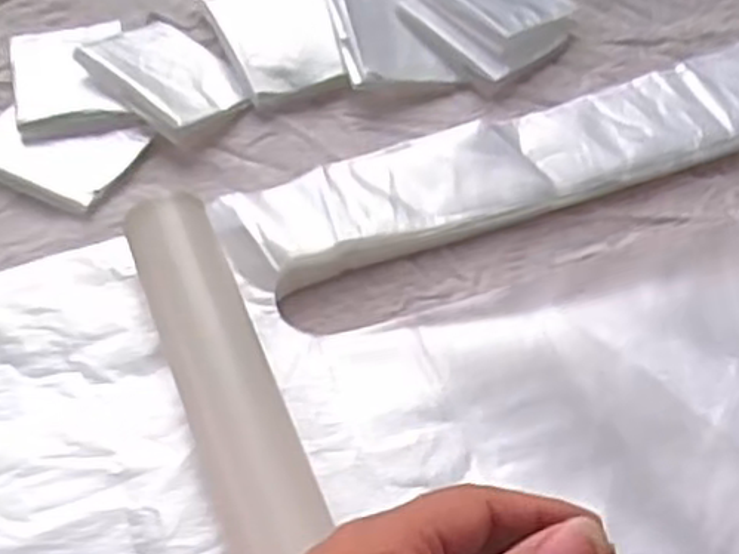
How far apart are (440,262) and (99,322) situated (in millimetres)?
165

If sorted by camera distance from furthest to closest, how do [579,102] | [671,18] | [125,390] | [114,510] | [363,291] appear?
1. [671,18]
2. [579,102]
3. [363,291]
4. [125,390]
5. [114,510]

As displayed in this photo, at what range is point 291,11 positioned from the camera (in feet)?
1.816

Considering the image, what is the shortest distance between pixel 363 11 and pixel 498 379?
0.797 feet

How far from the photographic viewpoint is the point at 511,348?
0.421 meters

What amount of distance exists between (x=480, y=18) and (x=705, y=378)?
0.244m

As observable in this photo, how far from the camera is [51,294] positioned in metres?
0.442

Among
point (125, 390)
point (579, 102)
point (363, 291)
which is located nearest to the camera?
point (125, 390)

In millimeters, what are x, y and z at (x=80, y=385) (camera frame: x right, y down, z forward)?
(-128, 48, 418)

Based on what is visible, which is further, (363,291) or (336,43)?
(336,43)

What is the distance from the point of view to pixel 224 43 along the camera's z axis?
0.548 meters

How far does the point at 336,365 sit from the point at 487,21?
23.2 centimetres

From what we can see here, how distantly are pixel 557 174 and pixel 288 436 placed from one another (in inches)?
7.92

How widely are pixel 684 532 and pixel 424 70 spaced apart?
0.936 ft

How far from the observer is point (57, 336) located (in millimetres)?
431

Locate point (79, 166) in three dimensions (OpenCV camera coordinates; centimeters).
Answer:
(-15.1, -5.7, 49.7)

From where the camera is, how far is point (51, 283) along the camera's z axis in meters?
0.446

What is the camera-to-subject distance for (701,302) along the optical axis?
1.436 feet

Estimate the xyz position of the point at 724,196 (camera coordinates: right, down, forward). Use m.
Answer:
(0.180, -0.040, 0.495)

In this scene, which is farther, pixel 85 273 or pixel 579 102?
pixel 579 102

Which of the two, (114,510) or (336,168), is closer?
(114,510)

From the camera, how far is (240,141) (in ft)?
1.695

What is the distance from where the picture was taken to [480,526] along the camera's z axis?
0.808ft
